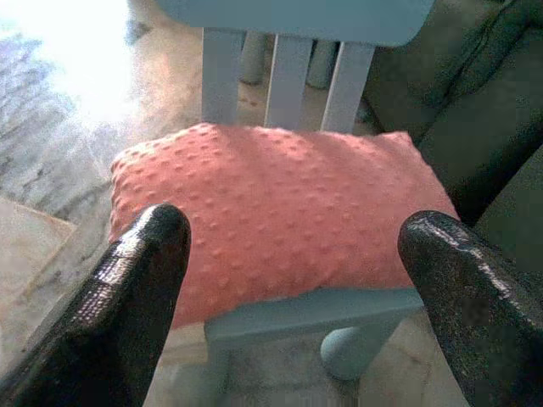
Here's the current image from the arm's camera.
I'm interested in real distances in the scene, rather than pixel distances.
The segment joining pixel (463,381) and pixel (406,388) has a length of 63.0 cm.
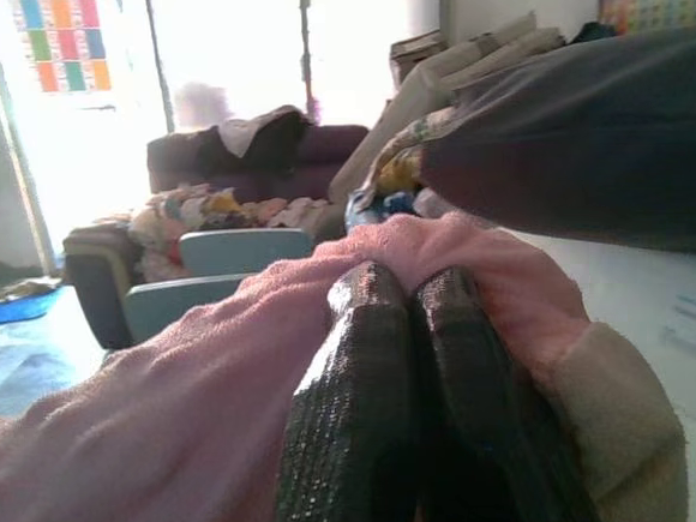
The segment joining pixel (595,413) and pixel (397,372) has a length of 3.1 cm.
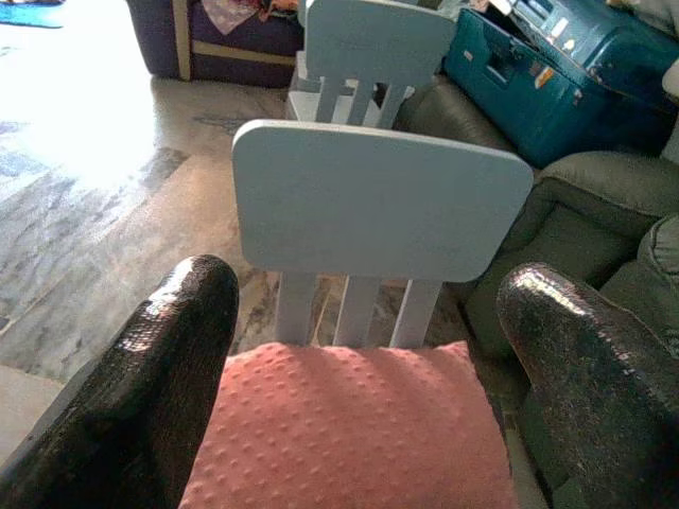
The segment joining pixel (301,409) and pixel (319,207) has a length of 23.3 cm.
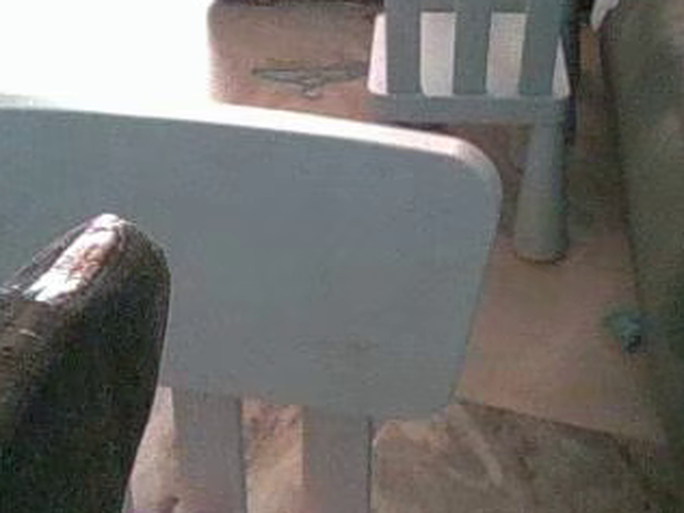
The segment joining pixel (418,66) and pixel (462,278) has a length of 68.4 cm.
